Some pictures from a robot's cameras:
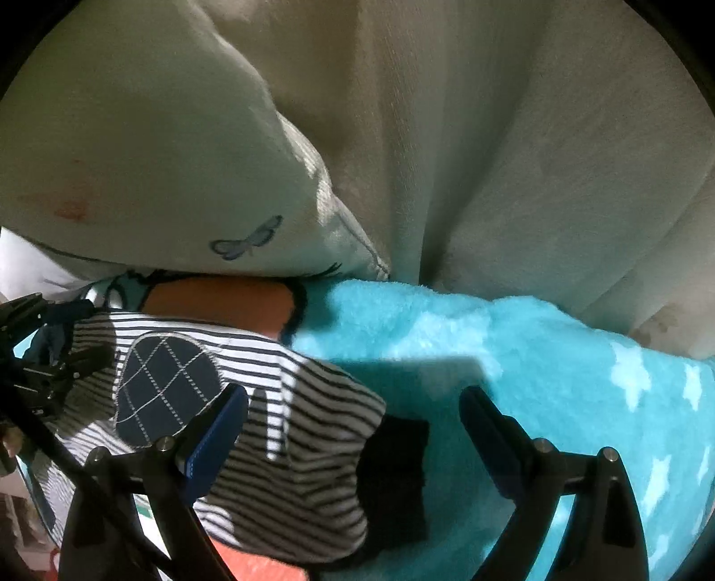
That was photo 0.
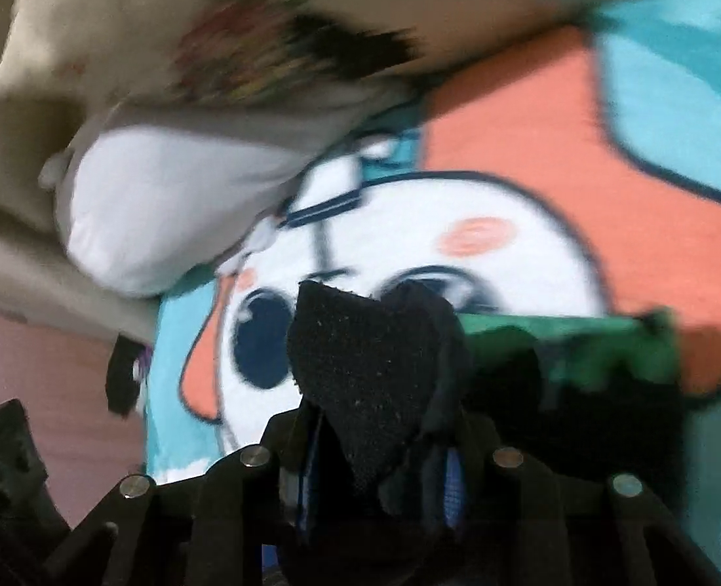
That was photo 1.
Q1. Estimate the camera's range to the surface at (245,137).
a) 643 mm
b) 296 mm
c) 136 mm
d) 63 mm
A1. b) 296 mm

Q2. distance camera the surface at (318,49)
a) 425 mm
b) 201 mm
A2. b) 201 mm

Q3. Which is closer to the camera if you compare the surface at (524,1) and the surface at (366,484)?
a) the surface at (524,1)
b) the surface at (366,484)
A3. b) the surface at (366,484)

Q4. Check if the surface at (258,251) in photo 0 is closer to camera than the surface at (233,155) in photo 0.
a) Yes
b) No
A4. b) No

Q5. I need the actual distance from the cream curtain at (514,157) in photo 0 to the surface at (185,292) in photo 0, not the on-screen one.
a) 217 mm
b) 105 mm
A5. a) 217 mm

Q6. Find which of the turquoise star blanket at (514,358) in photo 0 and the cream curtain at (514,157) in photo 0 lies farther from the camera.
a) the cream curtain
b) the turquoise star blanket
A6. b) the turquoise star blanket

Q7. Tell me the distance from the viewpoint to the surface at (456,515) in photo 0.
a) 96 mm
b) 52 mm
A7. a) 96 mm

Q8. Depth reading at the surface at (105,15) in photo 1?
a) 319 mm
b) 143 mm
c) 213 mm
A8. b) 143 mm

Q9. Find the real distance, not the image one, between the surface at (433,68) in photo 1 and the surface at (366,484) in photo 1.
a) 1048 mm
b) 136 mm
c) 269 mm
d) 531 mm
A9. c) 269 mm

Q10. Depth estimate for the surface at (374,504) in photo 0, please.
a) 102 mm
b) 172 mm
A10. a) 102 mm

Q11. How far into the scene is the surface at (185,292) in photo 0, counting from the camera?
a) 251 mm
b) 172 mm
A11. b) 172 mm

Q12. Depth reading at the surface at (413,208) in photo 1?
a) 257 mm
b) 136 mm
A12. a) 257 mm

